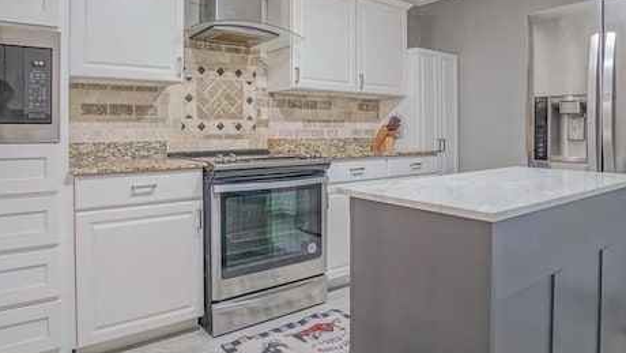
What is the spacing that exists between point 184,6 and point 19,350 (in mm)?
2129

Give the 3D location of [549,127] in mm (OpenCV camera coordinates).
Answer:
(1410, -298, 2807)

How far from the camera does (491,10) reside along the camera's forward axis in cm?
394

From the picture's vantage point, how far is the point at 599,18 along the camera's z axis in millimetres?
2573

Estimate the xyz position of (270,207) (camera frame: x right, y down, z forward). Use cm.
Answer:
(-26, 19, 271)

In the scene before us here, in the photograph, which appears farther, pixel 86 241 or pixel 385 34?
pixel 385 34

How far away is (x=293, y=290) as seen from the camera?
283 centimetres

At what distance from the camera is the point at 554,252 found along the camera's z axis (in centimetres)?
138

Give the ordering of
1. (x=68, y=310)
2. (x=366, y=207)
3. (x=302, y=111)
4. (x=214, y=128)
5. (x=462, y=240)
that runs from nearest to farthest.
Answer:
(x=462, y=240), (x=366, y=207), (x=68, y=310), (x=214, y=128), (x=302, y=111)

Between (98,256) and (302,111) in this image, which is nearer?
(98,256)

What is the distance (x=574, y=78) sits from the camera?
2.69m

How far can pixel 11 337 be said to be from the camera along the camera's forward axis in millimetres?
1905

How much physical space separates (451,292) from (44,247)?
1.75 meters

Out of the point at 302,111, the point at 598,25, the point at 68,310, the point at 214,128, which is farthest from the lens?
the point at 302,111

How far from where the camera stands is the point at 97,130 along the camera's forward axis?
2642 mm

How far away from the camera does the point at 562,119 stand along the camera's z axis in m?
2.79

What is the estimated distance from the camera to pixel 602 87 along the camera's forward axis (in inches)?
101

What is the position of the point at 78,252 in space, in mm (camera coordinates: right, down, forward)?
(-1124, 364, 2078)

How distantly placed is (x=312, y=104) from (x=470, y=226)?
274 centimetres

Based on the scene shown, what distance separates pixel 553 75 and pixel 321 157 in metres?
1.46

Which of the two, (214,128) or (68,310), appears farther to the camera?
(214,128)

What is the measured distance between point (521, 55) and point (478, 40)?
0.44 meters

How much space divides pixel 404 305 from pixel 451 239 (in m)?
0.27
